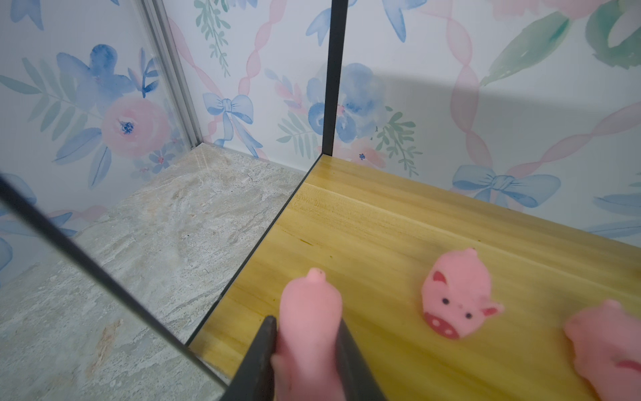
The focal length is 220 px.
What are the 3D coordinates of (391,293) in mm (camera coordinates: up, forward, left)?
(-56, 143, -56)

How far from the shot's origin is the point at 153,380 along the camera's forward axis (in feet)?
0.830

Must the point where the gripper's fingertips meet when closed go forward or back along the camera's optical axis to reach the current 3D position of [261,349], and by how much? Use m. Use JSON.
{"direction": "back", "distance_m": 0.021}

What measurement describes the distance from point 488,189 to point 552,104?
143mm

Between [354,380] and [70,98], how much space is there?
562 millimetres

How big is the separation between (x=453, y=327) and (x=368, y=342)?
4.4 cm

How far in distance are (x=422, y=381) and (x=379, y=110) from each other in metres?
0.379

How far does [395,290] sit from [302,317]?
0.090m

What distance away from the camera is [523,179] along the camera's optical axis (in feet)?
1.220

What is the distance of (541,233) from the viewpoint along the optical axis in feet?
0.589

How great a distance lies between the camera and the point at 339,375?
7.2 cm

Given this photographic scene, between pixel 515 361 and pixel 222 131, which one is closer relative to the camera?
pixel 515 361

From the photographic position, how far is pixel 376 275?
15.1 cm

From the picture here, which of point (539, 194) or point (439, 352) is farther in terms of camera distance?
point (539, 194)

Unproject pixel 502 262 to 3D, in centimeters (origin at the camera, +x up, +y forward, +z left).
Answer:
(-4.2, 16.1, -14.2)

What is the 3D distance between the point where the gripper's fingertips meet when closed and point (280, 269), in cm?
6.0

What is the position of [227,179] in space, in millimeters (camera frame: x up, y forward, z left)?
(40, 494, 165)

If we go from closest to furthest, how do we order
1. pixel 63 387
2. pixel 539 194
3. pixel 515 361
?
pixel 515 361
pixel 63 387
pixel 539 194

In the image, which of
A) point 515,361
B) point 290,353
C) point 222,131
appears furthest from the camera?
point 222,131

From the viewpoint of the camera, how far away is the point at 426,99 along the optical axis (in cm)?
36.2

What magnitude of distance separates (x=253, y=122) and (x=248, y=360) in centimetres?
51.7

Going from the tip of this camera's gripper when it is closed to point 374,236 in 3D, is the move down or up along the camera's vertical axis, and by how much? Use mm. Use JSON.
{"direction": "up", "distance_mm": 24}

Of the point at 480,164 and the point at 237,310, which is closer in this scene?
the point at 237,310

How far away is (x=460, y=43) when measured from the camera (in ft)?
1.013

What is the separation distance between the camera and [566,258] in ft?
0.539

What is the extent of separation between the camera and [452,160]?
400 millimetres

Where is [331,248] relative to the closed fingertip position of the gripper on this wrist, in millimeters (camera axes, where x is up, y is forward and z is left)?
(17, 71, -21)
